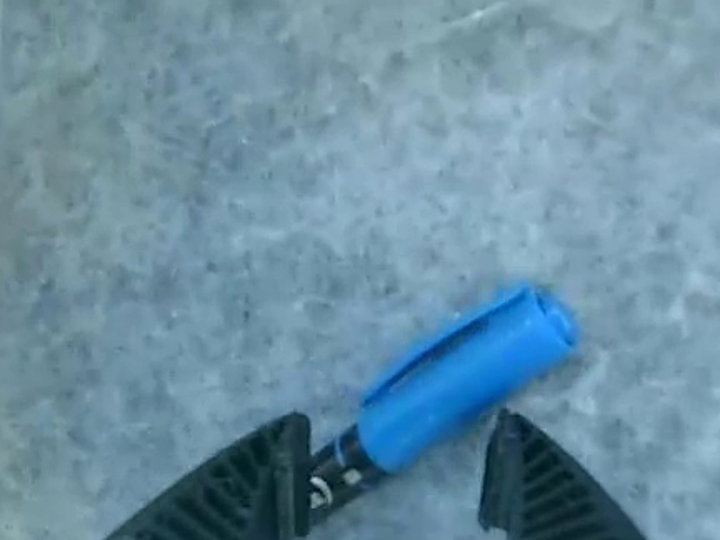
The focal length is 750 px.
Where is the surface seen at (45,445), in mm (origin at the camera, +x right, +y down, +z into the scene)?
(-76, 42, 181)

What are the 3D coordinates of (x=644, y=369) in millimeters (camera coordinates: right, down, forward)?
(47, 16, 123)

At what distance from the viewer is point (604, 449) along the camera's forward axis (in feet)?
0.415

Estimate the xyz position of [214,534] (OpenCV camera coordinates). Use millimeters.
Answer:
(-19, 35, 100)

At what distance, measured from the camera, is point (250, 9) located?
151mm

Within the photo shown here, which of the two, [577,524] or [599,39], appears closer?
[577,524]

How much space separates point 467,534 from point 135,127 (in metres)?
0.108

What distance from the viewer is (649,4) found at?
0.121 m

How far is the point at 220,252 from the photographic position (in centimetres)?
15.7

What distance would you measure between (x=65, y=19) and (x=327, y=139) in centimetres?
7.0

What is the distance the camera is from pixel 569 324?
0.408ft

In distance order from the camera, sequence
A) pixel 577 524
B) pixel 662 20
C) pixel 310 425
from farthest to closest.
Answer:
pixel 310 425
pixel 662 20
pixel 577 524

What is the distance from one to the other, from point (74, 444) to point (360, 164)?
0.320 ft

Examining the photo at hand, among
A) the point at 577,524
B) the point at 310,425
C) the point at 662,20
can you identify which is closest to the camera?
the point at 577,524

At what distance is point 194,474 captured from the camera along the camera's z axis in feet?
0.367

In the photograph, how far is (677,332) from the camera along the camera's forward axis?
121 millimetres

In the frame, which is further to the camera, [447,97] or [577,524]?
[447,97]

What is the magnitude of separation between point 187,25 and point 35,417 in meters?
0.099

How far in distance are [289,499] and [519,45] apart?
8.5 cm

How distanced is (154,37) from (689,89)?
0.105m

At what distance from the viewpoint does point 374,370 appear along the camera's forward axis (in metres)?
0.144

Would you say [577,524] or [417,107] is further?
[417,107]

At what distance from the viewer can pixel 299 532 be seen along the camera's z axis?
12.3cm
